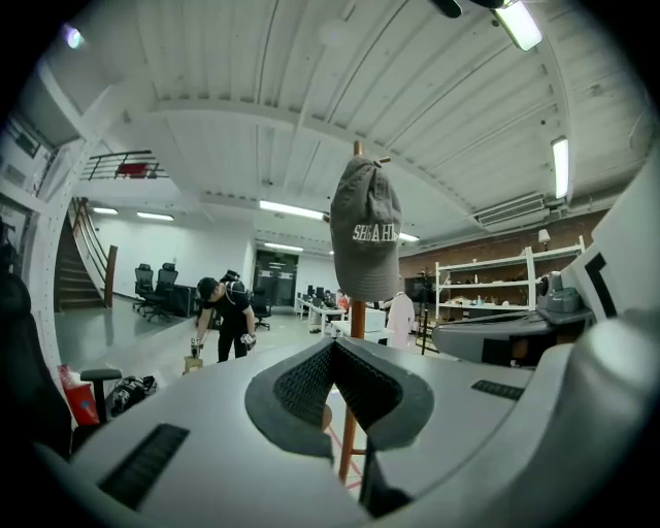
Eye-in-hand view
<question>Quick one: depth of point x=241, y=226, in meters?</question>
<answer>3.47m from the camera.</answer>
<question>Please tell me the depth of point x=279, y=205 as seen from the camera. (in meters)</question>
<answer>Maybe 2.22m.</answer>
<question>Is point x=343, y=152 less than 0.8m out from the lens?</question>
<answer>nope</answer>
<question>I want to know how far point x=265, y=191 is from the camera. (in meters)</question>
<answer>Roughly 2.48m.</answer>
